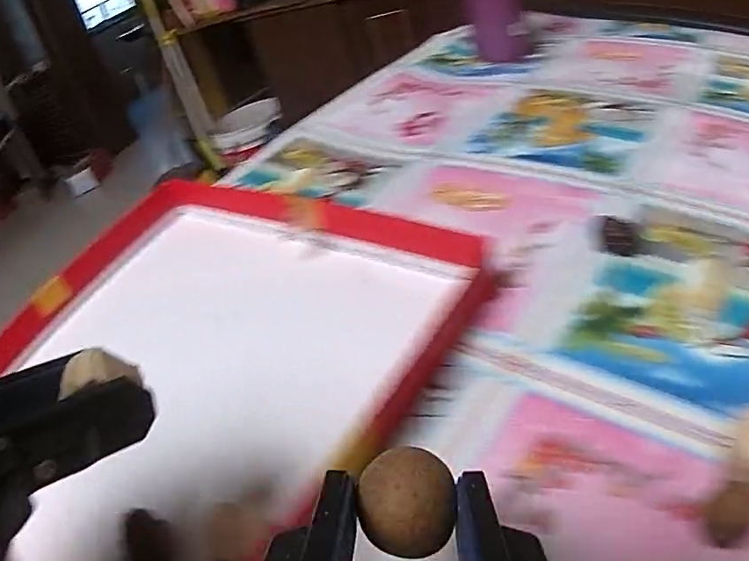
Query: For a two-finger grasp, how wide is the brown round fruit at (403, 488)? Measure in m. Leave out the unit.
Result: 0.02
